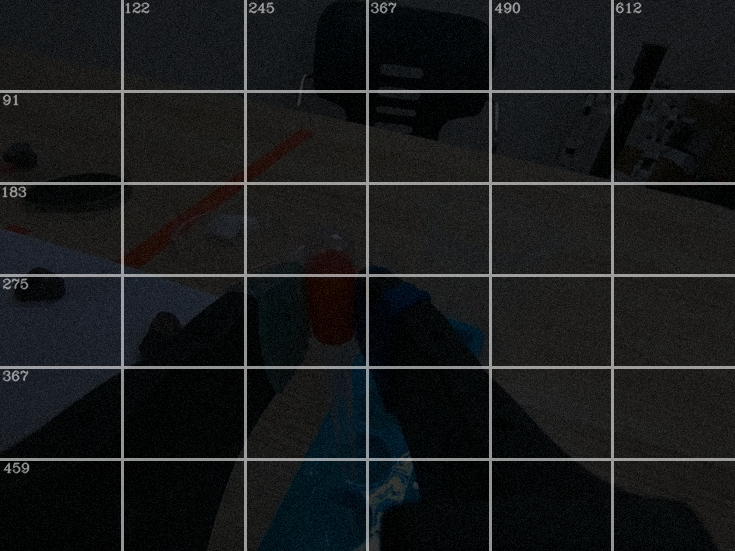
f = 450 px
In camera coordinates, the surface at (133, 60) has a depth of 1210 mm.
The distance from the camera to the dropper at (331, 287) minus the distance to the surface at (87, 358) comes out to -145 mm.
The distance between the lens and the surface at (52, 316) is 281 mm.
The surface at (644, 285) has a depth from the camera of 392 mm.
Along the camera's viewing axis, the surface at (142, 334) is 279 mm out.
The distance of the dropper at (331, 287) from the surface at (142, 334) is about 215 mm.
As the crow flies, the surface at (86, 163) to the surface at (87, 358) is 269 mm.
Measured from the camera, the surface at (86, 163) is 440 mm away.
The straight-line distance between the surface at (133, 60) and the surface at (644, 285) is 1349 mm.
